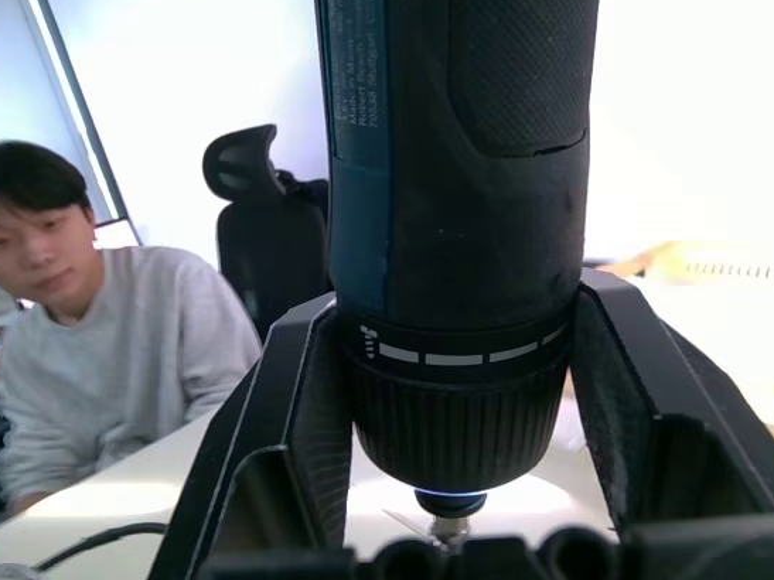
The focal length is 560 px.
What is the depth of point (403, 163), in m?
0.066
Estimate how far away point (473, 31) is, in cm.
6.0
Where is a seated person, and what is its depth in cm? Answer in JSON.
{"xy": [72, 334], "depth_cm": 87.6}
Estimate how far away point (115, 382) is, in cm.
87.5
